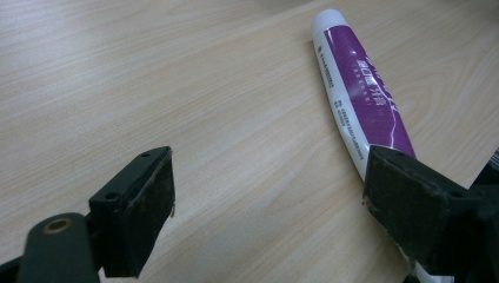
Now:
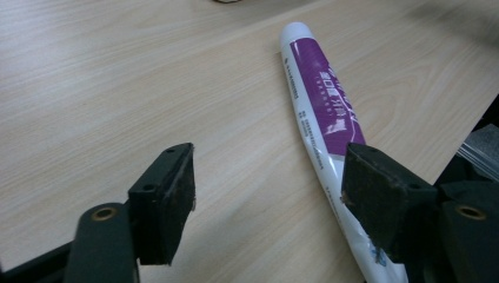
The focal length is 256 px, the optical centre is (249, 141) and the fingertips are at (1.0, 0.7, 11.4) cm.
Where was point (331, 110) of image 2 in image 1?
[369, 99]
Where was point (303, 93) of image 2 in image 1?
[338, 82]
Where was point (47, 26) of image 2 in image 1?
[68, 16]
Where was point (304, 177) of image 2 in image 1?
[341, 167]
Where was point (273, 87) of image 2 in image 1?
[306, 76]
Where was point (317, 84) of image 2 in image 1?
[354, 72]
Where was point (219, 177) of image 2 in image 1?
[251, 168]
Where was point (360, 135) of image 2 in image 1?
[401, 124]
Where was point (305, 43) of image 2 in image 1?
[339, 30]
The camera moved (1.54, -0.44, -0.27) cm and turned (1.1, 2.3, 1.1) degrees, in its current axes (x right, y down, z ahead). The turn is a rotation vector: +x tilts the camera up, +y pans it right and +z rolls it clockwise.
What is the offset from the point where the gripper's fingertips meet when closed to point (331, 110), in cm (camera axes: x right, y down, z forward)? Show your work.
Match in image 1: (369, 99)
Lens distortion: small
Corrected for the turn = (369, 99) rotated by (-1.1, -2.3, -1.1) degrees = (356, 103)
Shift in x = 356 - 331 = 25 px
Pixels from centre = 356 - 249 = 107 px
Depth = (focal length × move right - pixels from centre × move ahead) / shift = (256 × 1.54 - 107 × (-0.27)) / 25 = (394.24 - (-28.89)) / 25 = 423.13 / 25 = 16.9 cm
Right of the camera = (x - centre x) × depth / focal length = (331 - 249) × 16.9 / 256 = 5.4 cm
Down from the camera = (y - centre y) × depth / focal length = (110 - 141) × 16.9 / 256 = -2.0 cm
Offset = (right, down, depth) - fingertips = (5.4, -2.0, 16.9) - (1.0, 0.7, 11.4) = (4.4, -2.7, 5.5) cm
Between the fingers? no
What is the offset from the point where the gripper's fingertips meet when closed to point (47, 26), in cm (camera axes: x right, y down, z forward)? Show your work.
Match in image 1: (68, 16)
Lens distortion: small
Corrected for the turn = (68, 16) rotated by (-1.1, -2.3, -1.1) degrees = (51, 22)
Shift in x = 51 - 47 = 4 px, too small to triangulate
Depth by eye ≈ 19.5 cm
Right of the camera ≈ -15.5 cm
Down from the camera ≈ -8.9 cm
Offset = (right, down, depth) - fingertips = (-15.5, -8.9, 19.5) - (1.0, 0.7, 11.4) = (-16.5, -9.6, 8.1) cm
Between the fingers? no
